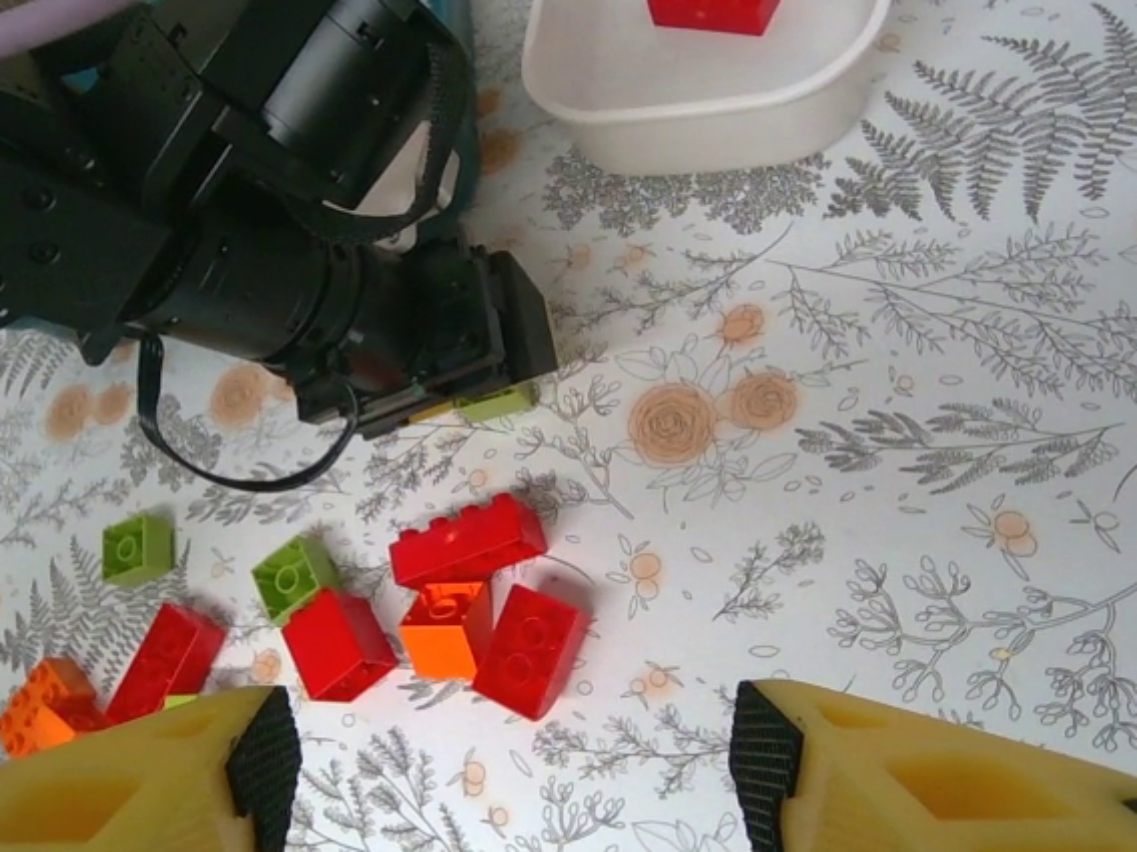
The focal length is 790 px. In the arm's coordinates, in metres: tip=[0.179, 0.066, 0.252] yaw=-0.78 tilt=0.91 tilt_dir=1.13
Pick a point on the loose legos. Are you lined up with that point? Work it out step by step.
Loose legos: at (468, 538)
Spot straight below the gripper: (761, 739)
Offset right in the image ≈ -0.108 m
Offset up in the image ≈ 0.083 m
Image right, in the arm's axes = (cos(yaw), sin(yaw)) = (cos(-0.78), sin(-0.78)) = (0.711, -0.703)
Image up, in the arm's axes = (-sin(yaw), cos(yaw)) = (0.703, 0.711)
Move = offset right * image right + offset up * image up = -0.108 * (0.711, -0.703) + 0.083 * (0.703, 0.711) = (-0.018, 0.135) m
New position = tip + move = (0.179, 0.066) + (-0.018, 0.135) = (0.161, 0.201) m
Distance to move = sqrt((-0.018)^2 + 0.135^2) = 0.136 m
Lined up (within 0.02 m)? 0.136 >= 0.02, so no
